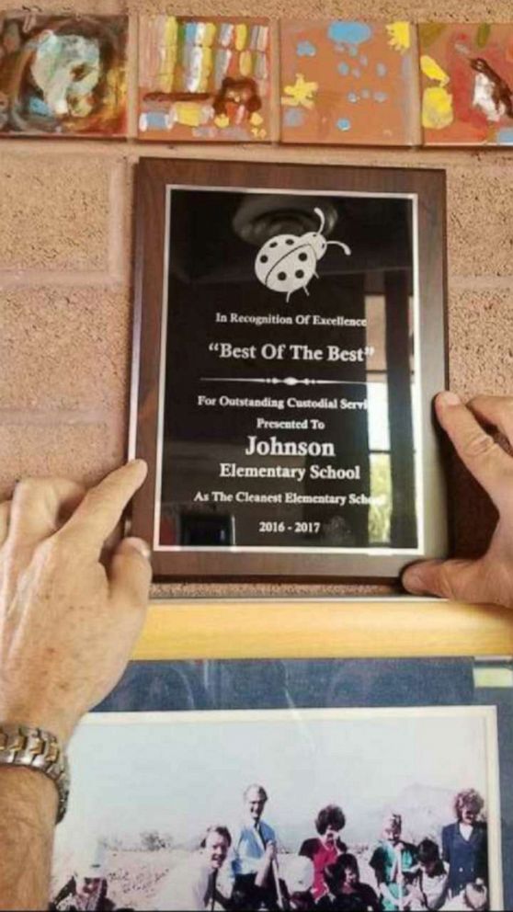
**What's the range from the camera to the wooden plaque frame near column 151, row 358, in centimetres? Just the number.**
105.8

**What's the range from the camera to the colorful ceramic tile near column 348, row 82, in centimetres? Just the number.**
109.2

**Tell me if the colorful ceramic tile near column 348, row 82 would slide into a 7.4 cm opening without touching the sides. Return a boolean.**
False

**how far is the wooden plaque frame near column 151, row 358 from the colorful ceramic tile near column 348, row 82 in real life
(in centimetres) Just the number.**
25.6

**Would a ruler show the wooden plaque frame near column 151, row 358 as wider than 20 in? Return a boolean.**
False

